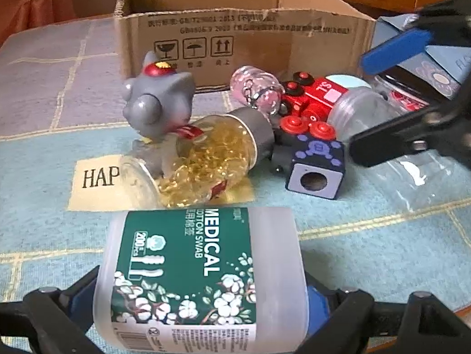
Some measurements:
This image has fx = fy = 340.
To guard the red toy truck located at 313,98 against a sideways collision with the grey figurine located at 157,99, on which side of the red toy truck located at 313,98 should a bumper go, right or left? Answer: left
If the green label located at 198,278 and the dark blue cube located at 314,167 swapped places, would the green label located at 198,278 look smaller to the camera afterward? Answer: yes
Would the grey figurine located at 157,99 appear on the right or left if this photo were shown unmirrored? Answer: left
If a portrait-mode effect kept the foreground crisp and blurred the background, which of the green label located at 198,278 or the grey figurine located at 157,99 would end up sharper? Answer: the green label
